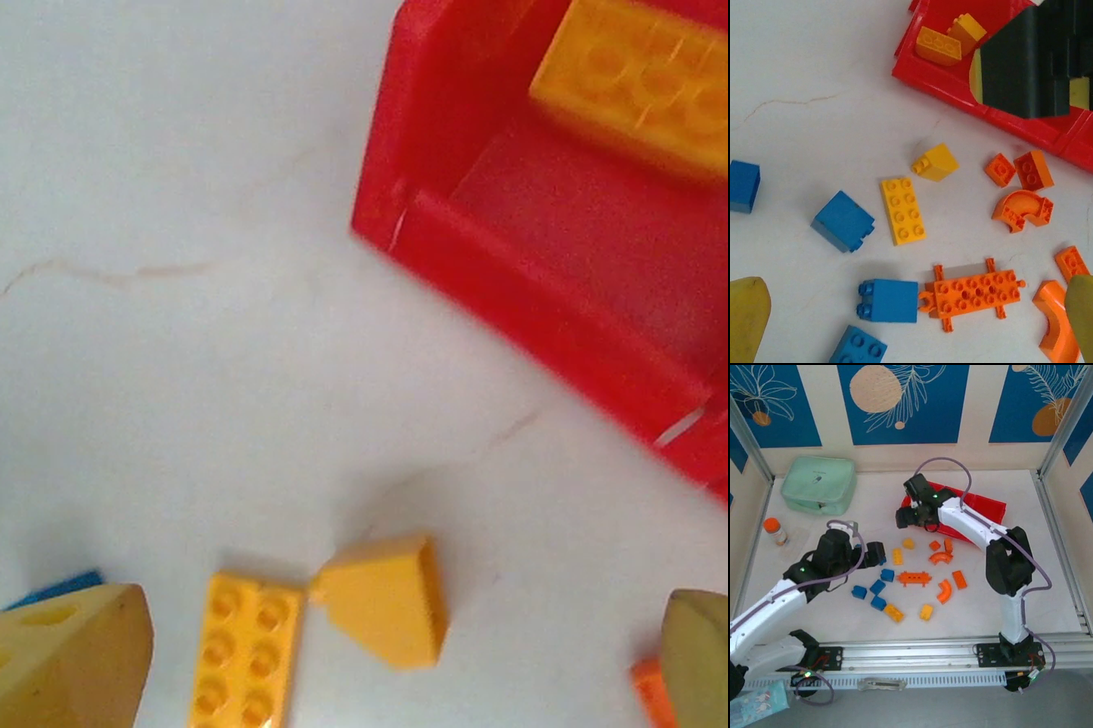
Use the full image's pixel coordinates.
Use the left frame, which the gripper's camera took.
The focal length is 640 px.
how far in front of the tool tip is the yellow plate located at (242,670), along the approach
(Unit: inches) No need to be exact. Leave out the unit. 3
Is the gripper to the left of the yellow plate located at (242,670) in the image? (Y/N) N.
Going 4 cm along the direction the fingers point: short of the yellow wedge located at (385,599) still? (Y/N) Y.
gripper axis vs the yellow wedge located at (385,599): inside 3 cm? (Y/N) N.
